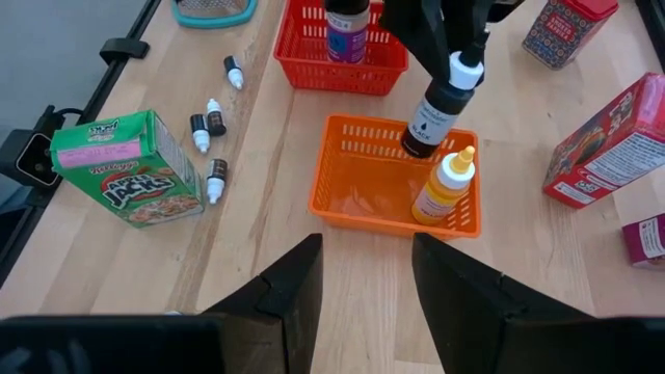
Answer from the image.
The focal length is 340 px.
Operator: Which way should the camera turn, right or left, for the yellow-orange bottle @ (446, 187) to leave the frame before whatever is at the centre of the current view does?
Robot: Left.
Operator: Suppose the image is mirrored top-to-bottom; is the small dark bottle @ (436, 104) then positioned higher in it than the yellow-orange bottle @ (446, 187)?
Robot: No.
